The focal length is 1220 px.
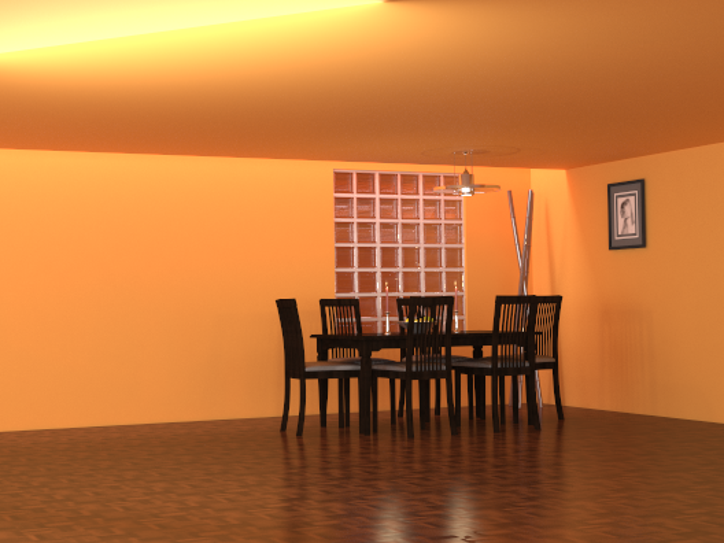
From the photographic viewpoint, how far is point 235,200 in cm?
821

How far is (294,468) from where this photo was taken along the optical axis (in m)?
5.66

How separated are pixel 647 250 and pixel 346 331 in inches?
81.4

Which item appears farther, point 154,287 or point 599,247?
point 599,247

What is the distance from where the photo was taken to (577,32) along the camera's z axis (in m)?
4.40

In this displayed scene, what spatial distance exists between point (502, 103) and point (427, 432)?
2.19 metres

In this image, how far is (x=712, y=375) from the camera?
25.2 ft

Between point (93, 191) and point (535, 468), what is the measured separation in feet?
11.8

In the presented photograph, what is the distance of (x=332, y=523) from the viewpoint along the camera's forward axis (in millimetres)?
4225

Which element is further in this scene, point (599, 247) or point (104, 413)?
point (599, 247)

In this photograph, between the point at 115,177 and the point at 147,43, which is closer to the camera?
the point at 147,43

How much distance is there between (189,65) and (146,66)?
6.9 inches

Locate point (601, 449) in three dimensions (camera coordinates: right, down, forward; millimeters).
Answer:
(1220, 910, 6336)

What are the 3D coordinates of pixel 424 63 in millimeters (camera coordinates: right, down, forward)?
(246, -828, 4885)

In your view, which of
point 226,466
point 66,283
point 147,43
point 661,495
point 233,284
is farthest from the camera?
point 233,284

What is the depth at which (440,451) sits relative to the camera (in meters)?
6.26

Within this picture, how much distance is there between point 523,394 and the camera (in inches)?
364

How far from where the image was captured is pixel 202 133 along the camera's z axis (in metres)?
6.67

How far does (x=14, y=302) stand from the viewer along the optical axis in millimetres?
7488

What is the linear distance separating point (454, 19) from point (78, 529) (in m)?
2.16

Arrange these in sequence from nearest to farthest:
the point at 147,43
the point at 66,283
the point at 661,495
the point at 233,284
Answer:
the point at 147,43, the point at 661,495, the point at 66,283, the point at 233,284

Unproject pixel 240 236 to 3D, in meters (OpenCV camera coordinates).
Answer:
(-0.82, -0.24, 8.22)

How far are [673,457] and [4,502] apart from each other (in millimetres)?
3177
